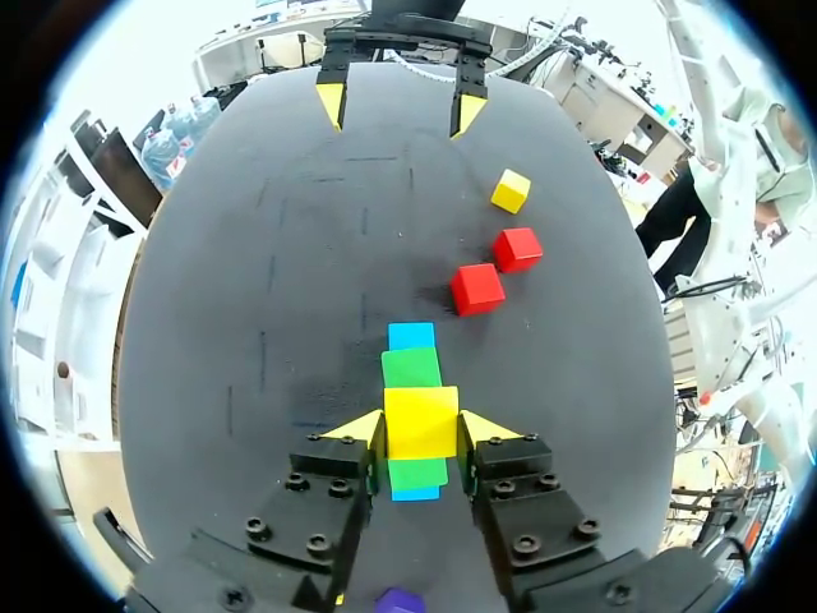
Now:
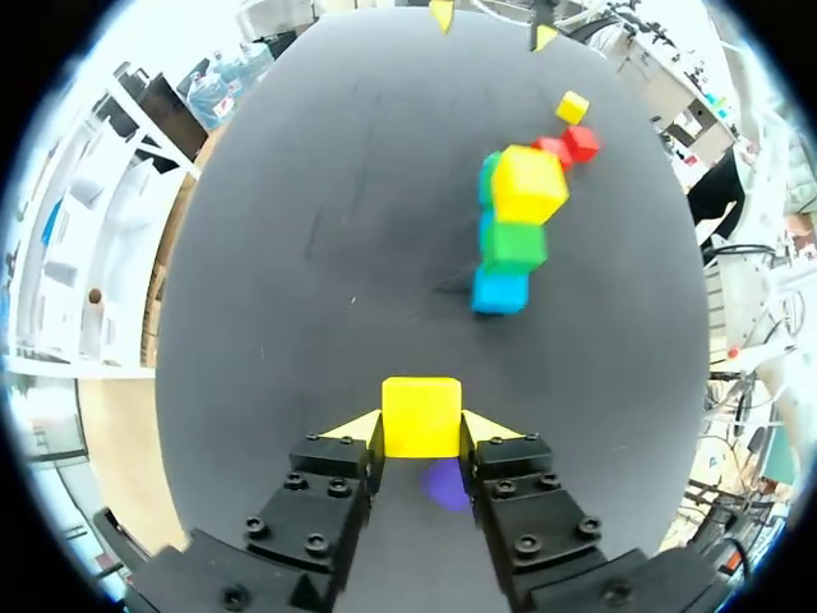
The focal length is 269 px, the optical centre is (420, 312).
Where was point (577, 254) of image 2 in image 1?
[511, 402]
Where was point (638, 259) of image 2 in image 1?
[589, 376]
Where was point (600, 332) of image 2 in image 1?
hidden
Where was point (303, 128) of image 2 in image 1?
[207, 264]
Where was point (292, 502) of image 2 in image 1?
on the gripper
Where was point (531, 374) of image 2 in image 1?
[460, 529]
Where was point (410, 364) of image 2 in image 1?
hidden
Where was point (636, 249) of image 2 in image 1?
[586, 365]
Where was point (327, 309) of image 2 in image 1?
[258, 486]
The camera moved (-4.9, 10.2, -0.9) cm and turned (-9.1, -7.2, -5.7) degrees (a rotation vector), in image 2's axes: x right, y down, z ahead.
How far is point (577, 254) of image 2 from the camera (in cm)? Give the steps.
In image 1: (511, 402)
Lens distortion: too large to triangulate
Depth by eye ≈ 21.0 cm
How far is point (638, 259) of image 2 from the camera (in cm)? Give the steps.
In image 1: (589, 376)
Lens distortion: too large to triangulate
Depth by eye ≈ 21.3 cm
